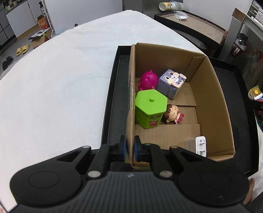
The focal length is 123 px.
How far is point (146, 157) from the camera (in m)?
0.095
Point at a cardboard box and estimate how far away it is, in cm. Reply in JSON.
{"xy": [212, 91], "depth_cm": 18.4}
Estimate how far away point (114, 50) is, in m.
0.341
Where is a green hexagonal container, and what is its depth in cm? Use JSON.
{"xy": [150, 108], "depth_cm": 18.6}
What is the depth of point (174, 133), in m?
0.217
